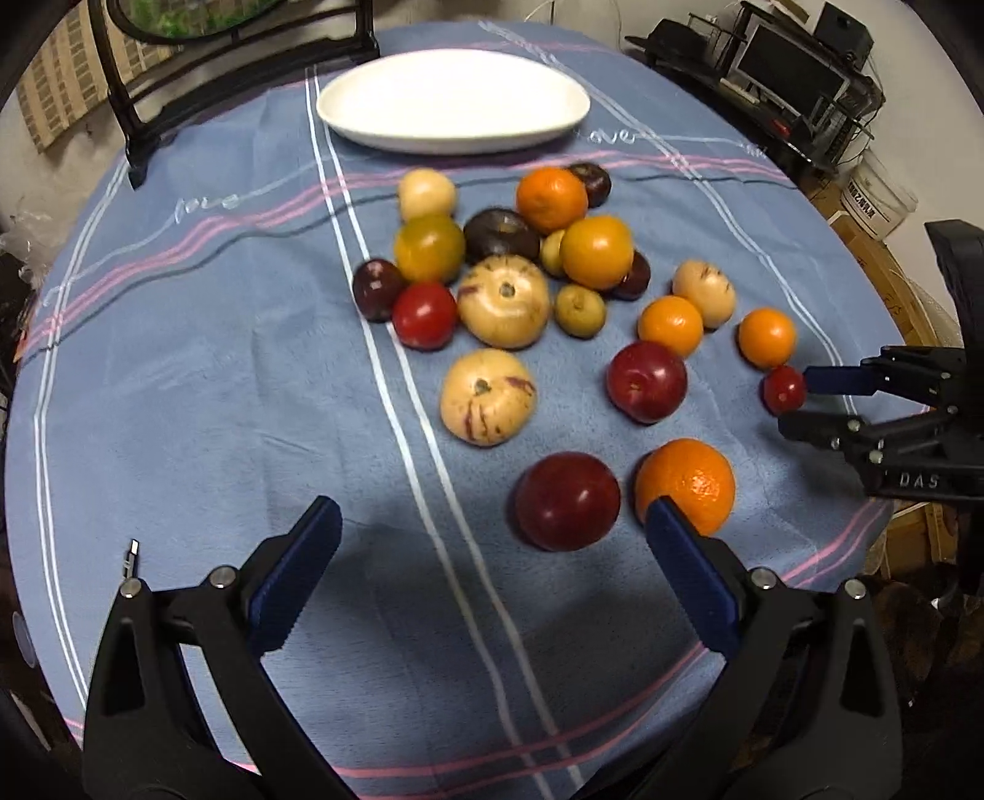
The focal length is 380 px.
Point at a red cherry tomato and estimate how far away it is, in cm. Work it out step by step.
Location: (425, 312)
Opposite edges: (425, 282), (425, 350)
Apparent size = 350 - 282 = 68 px
Actual size ~ 3.2 cm
Distance = focal length * actual size / apparent size = 380 * 3.2 / 68 = 17.9 cm
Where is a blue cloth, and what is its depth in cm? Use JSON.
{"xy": [206, 381], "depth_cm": 16.3}
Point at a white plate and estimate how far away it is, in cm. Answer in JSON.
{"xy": [425, 101], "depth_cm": 28.9}
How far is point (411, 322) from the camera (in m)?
0.169
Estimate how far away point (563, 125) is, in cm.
23.5
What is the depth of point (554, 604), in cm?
13.7
